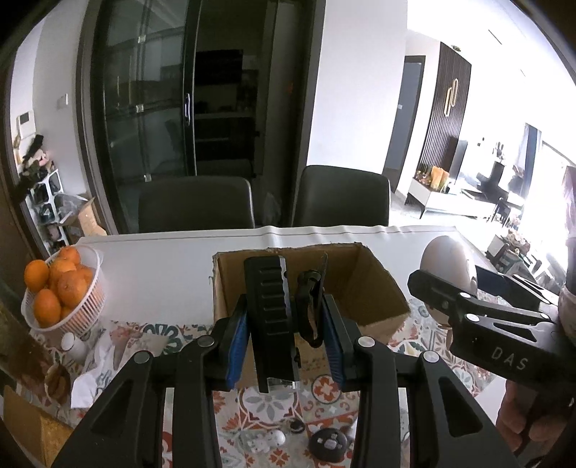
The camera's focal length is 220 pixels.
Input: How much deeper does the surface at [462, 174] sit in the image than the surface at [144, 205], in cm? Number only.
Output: 178.8
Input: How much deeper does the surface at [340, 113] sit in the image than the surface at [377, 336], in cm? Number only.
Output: 92.6
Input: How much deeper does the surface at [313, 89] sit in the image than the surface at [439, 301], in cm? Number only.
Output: 94.7
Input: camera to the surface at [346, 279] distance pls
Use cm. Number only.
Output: 39.1
